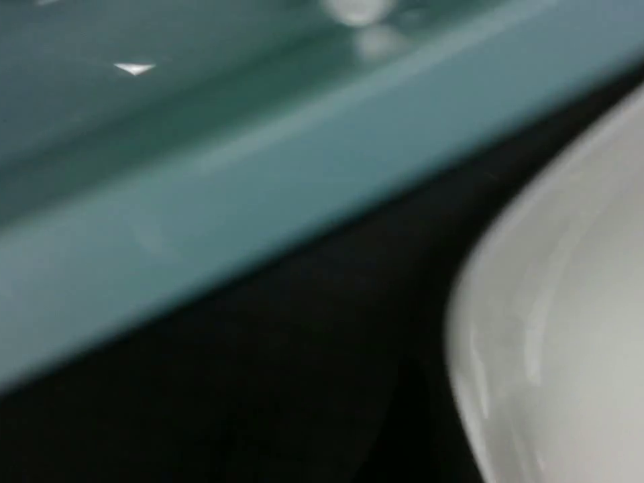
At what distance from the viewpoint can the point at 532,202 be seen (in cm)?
15.4

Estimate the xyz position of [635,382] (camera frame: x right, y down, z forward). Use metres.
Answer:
(0.087, 0.039, 0.165)

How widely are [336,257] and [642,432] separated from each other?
0.101 meters

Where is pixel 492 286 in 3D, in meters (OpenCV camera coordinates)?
(0.043, 0.012, 0.153)

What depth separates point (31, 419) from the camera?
13.8 cm

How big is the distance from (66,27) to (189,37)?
0.026 meters

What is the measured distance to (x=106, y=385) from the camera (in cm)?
14.0

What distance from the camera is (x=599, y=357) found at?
0.534ft

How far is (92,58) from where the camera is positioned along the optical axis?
13.7 cm

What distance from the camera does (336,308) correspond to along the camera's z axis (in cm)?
14.9

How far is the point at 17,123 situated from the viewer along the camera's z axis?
0.135 metres

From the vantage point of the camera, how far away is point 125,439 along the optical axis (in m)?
0.142

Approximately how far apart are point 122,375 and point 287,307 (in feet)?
0.133

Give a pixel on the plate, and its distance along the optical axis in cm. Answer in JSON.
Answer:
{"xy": [639, 235], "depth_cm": 16.2}

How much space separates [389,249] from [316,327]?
27 millimetres

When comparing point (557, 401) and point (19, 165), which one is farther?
point (557, 401)

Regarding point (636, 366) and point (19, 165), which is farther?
point (636, 366)
